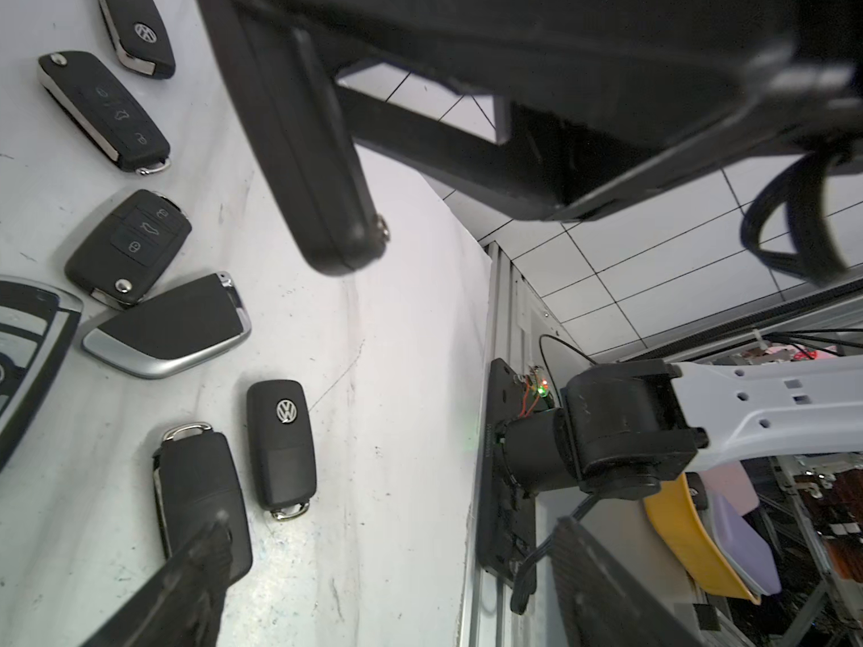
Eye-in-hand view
In the direction the gripper is pointing, how far off is the black car key at [78, 80]? Round it.
=> 17 cm.
Should the hand be moved left or right to match up with the black car key at [78, 80]?
=> Left.
In the tool frame, what's the up/down move from the current aim to the black car key at [78, 80]? Round it.
=> Up 10 cm.
